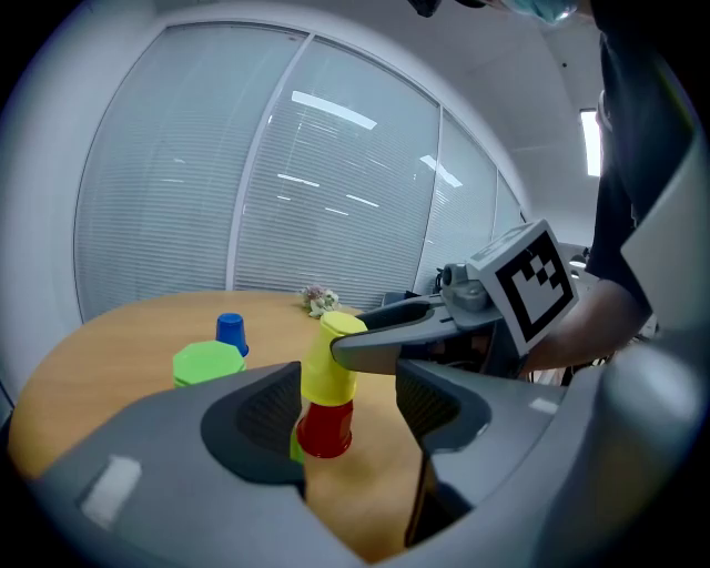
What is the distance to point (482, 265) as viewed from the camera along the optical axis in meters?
0.083

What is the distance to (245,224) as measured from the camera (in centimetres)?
65.6

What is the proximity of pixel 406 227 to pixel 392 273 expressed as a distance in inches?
12.13

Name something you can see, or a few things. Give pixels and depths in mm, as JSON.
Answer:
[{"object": "red cup", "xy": [326, 427], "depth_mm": 150}]

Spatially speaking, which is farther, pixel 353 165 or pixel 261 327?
pixel 353 165

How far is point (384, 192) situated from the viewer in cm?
89.8

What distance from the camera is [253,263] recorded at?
2.327 ft

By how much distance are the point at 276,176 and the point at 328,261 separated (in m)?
0.485

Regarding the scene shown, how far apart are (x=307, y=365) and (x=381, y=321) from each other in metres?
0.094

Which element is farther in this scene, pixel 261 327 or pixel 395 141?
pixel 395 141

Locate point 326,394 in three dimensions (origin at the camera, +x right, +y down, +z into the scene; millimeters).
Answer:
(-24, 103, 136)

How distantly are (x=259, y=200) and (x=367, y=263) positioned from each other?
0.648 m

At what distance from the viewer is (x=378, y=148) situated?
0.817 metres

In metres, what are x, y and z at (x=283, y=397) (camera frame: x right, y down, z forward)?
(-0.034, 0.057, 0.069)

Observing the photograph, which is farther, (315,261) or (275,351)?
(315,261)

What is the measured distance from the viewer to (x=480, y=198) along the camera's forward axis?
1331 mm

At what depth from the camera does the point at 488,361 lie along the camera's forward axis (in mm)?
95

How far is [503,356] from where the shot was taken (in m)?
0.089
